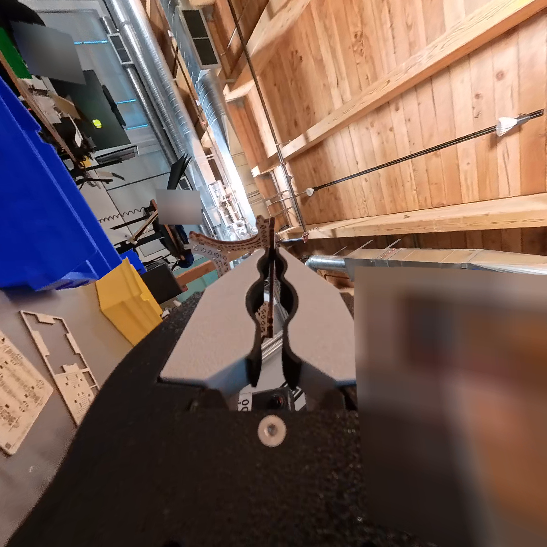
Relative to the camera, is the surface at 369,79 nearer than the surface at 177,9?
yep
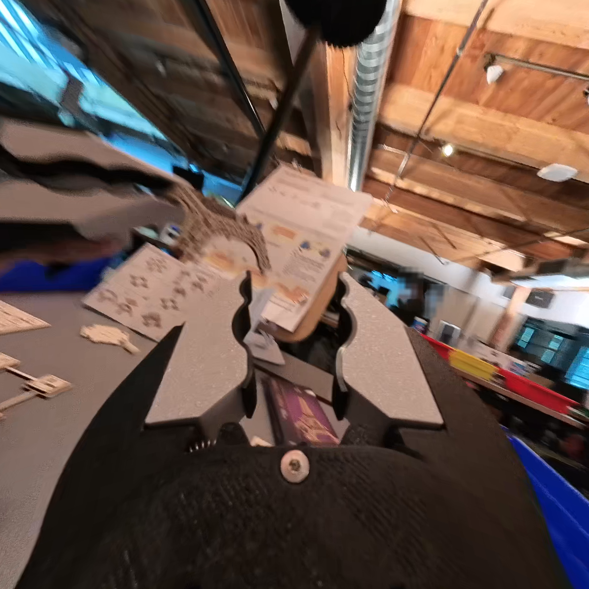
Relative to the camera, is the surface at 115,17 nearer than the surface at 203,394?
nope
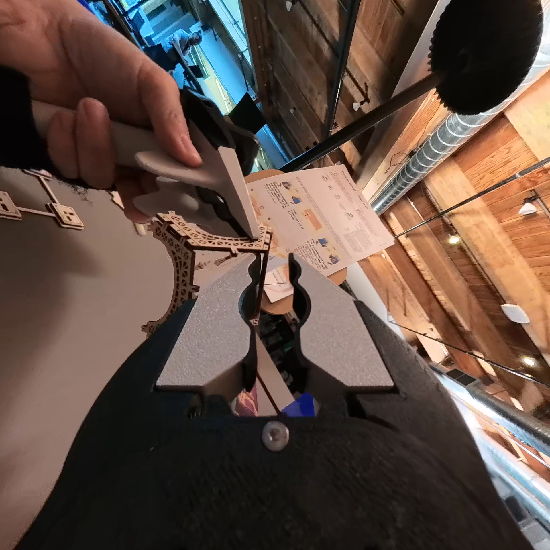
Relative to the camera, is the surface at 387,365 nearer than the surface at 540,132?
yep
